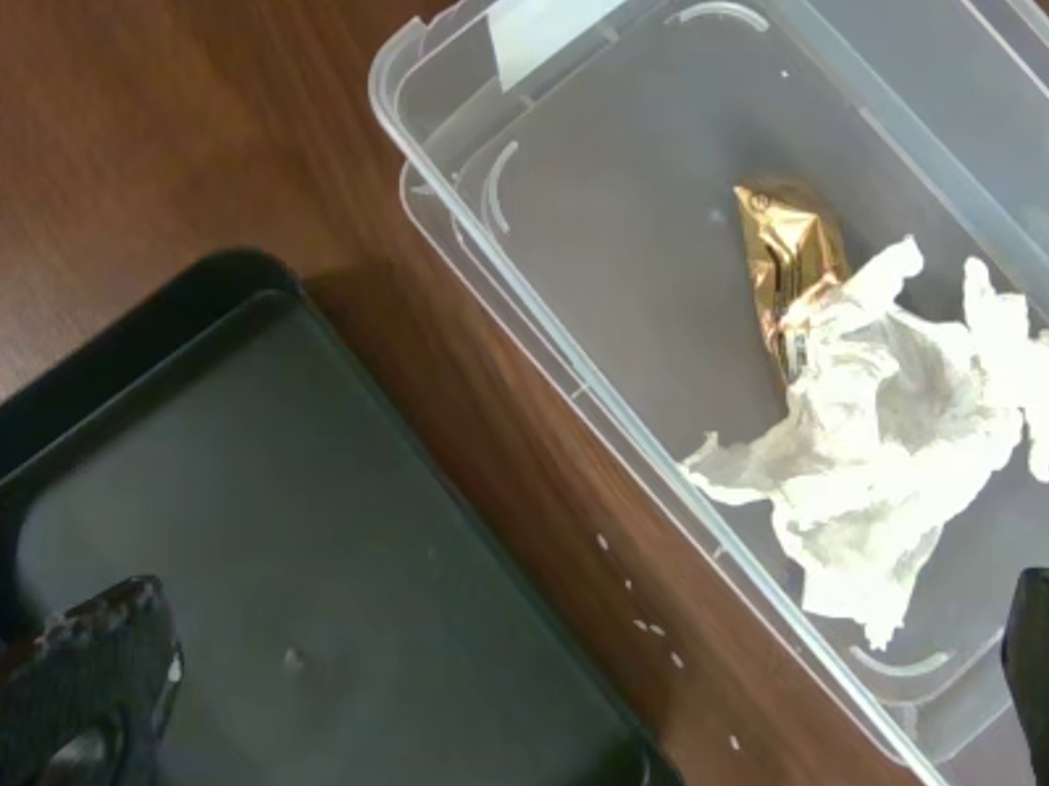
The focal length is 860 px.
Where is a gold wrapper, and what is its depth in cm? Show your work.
Pixel: (792, 237)
Opposite edges: (752, 286), (847, 268)
Apparent span = √((847 - 752)² + (286 - 268)²) = 97 px
Real span ≈ 3.9 cm
Distance from the camera = focal length · real span / apparent span = 860 · 3.9 / 97 = 34.6 cm
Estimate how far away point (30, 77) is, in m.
0.354
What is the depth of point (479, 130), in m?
0.351
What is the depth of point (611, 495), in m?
0.347
